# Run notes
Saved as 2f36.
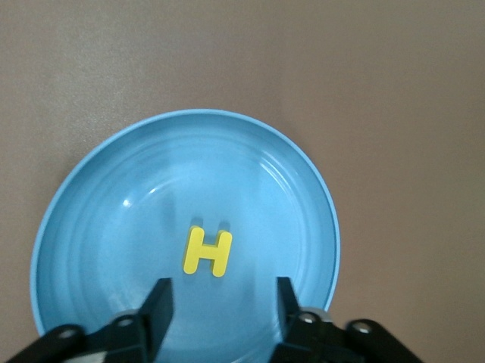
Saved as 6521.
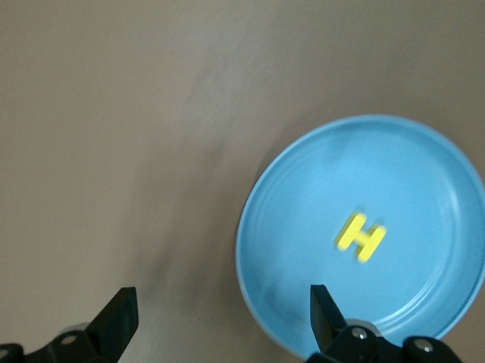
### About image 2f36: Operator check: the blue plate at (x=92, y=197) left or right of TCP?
left

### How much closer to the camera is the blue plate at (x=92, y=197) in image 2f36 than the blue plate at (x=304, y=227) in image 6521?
6.3cm

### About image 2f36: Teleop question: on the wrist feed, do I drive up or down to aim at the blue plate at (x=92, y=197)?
up

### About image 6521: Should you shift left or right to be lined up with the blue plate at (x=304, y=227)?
right

